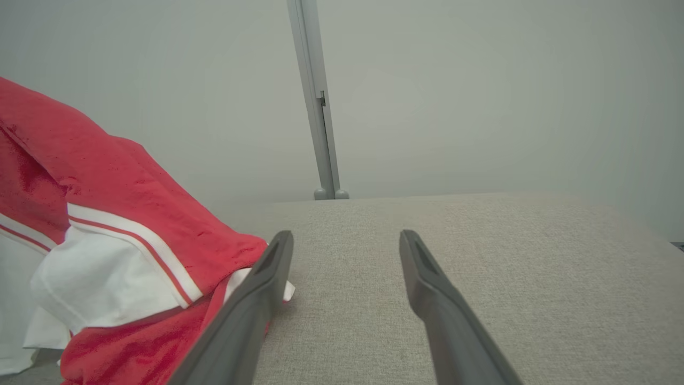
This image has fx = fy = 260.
How far into the scene is the spot at pixel <480, 76>, counting from the camera in centimeters? 55.3
What's the length of the vector from the spot at pixel <527, 313> to the spot at pixel <630, 50> in centimeters? 63.2
please estimate depth for the spot at pixel <630, 50>
In centimeters, please. 48.2
From the camera, how far is the spot at pixel <377, 106> in centimeters? 61.9
